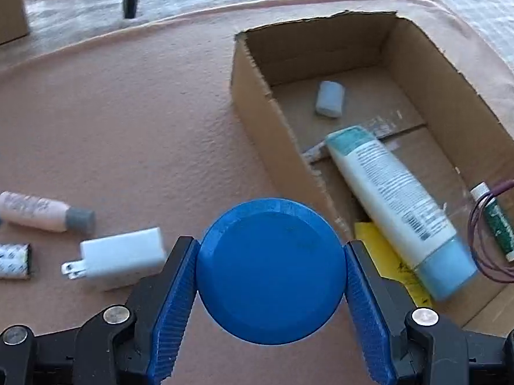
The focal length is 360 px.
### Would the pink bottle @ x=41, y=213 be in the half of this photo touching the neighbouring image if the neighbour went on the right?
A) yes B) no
B) no

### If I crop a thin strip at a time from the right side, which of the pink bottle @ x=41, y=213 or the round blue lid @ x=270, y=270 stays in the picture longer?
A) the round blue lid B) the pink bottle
B) the pink bottle

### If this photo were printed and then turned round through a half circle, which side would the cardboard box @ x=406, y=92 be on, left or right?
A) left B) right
A) left

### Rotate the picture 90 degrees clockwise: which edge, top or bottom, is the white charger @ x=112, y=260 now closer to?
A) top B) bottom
A) top

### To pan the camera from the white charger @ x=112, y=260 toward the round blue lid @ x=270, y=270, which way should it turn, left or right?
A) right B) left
A) right

